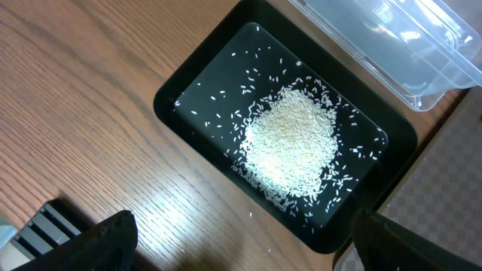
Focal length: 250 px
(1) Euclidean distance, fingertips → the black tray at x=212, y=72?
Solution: 25.2 centimeters
